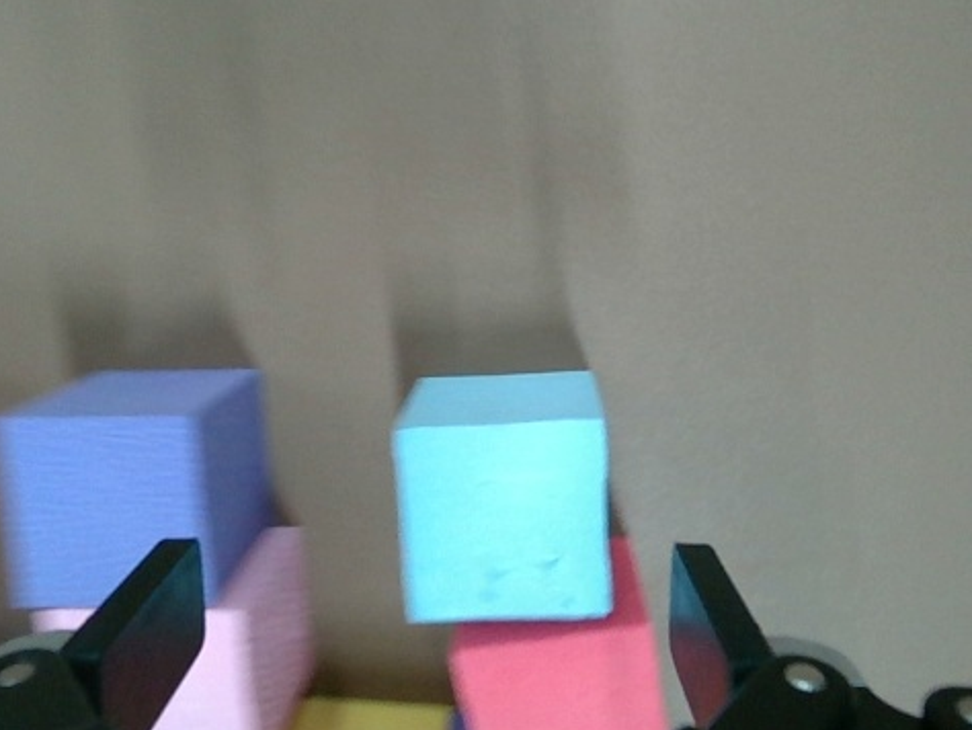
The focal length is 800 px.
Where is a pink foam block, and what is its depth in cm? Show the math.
Position in the image: (554, 694)
Endpoints: (458, 695), (655, 646)
Size in the image = √((655 − 458)² + (695 − 646)²) = 203 px
Real size ≈ 6.0 cm
Distance from the camera = focal length × real size / size in the image = 800 × 6.0 / 203 = 23.6 cm
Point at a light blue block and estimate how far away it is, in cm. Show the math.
Position in the image: (501, 454)
Endpoints: (398, 500), (605, 494)
Size in the image = √((605 − 398)² + (500 − 494)²) = 207 px
Real size ≈ 5.9 cm
Distance from the camera = focal length × real size / size in the image = 800 × 5.9 / 207 = 22.8 cm
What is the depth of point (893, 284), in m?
0.27
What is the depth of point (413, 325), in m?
0.28
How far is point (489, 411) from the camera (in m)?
0.24
